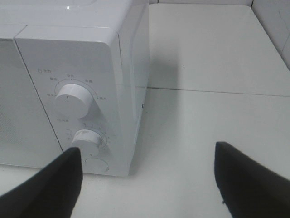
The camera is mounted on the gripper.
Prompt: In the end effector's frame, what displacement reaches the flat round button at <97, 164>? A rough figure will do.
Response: left: 67 mm / down: 137 mm / forward: 182 mm

